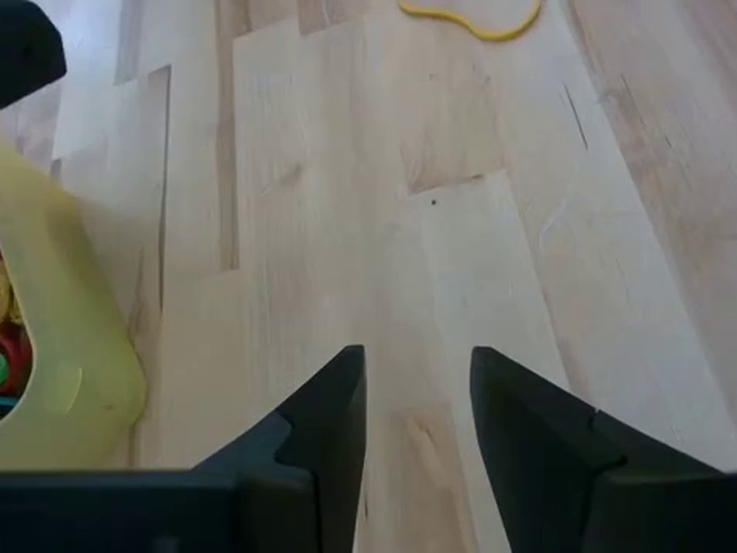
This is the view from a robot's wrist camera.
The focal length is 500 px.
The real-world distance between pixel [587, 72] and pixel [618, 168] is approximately 5.1 centimeters.
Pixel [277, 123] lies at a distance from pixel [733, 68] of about 20.9 centimeters.
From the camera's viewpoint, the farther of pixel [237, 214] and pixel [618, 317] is pixel [237, 214].
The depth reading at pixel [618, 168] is 20.1 centimeters.
